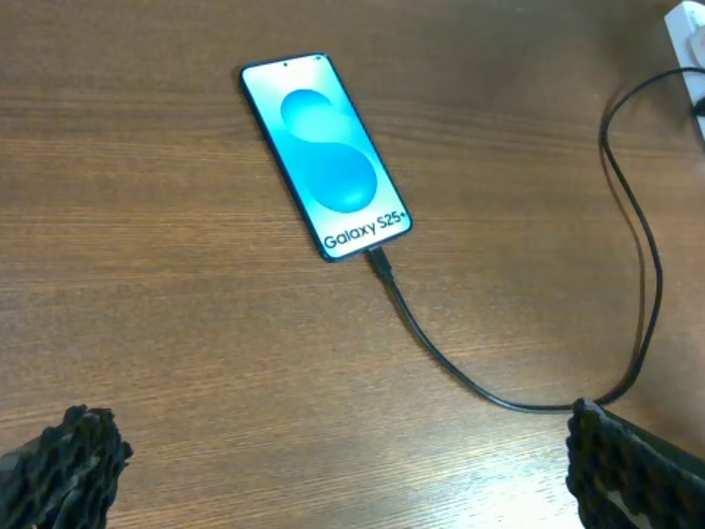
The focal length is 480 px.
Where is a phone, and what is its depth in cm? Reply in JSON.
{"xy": [356, 215], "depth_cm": 33.4}
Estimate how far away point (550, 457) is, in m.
0.340
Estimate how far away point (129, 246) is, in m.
0.286
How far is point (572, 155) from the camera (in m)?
0.445
